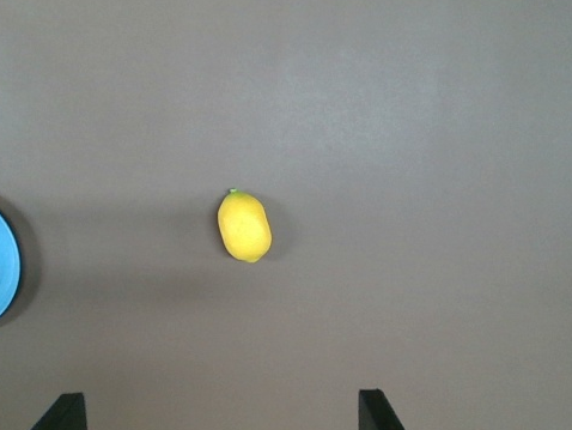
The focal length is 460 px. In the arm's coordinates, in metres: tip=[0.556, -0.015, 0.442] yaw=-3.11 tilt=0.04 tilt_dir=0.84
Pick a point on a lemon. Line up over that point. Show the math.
Lemon: at (244, 226)
Where the gripper would land: (250, 231)
Error right in the image ~ -0.007 m
Error up in the image ~ 0.005 m
Image right, in the arm's axes = (cos(yaw), sin(yaw)) = (cos(-3.11), sin(-3.11)) = (-1.000, -0.032)
Image up, in the arm's axes = (-sin(yaw), cos(yaw)) = (0.032, -1.000)
Move = error right * image right + error up * image up = -0.007 * (-1.000, -0.032) + 0.005 * (0.032, -1.000) = (0.007, -0.005) m
New position = tip + move = (0.556, -0.015) + (0.007, -0.005) = (0.563, -0.020) m
Length of the move = sqrt(0.007**2 + (-0.005)**2) = 0.009 m
Already lined up (within 0.02 m)? 0.009 < 0.02, so yes
